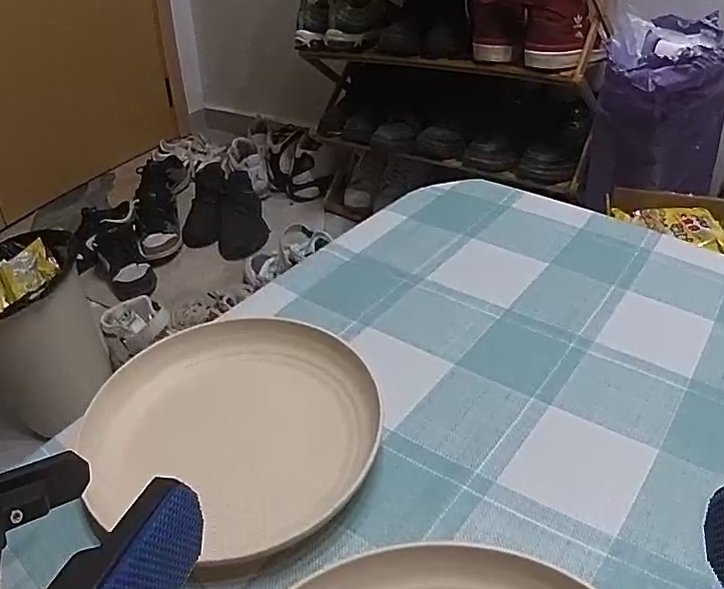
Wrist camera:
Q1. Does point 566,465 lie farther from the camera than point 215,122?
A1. Nope

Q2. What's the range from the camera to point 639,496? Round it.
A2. 0.3 metres

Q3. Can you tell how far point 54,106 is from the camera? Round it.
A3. 1.7 metres

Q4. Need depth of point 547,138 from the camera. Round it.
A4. 1.1 metres

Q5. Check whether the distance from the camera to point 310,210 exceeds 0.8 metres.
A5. Yep

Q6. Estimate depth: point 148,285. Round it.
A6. 1.3 metres

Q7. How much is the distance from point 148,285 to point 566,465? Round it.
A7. 1.1 metres

